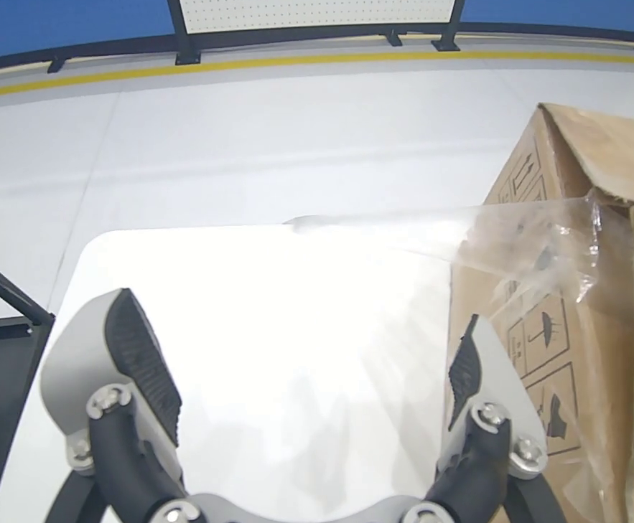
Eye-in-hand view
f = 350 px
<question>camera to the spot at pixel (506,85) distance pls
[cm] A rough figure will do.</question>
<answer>about 188 cm</answer>
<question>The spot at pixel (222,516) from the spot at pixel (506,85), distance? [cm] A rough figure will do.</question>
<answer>about 230 cm</answer>
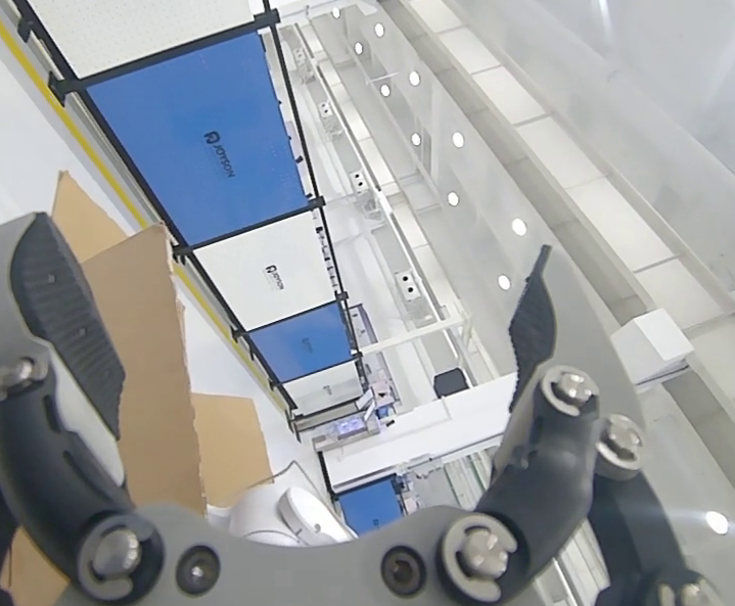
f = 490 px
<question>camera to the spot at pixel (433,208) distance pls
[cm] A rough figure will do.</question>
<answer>about 1117 cm</answer>
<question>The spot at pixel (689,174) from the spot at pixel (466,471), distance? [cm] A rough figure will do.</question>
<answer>about 656 cm</answer>
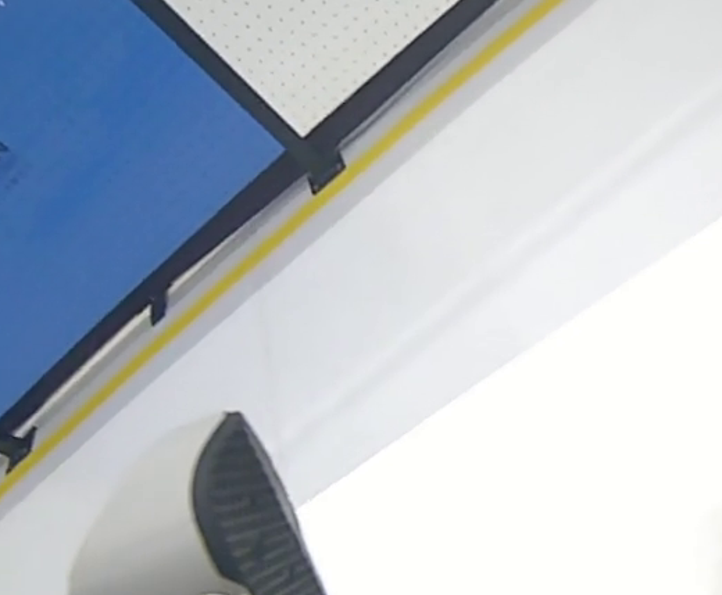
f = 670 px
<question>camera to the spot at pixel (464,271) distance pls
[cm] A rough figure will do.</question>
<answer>about 151 cm</answer>
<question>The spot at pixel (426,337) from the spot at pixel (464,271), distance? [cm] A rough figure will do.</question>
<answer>about 18 cm</answer>
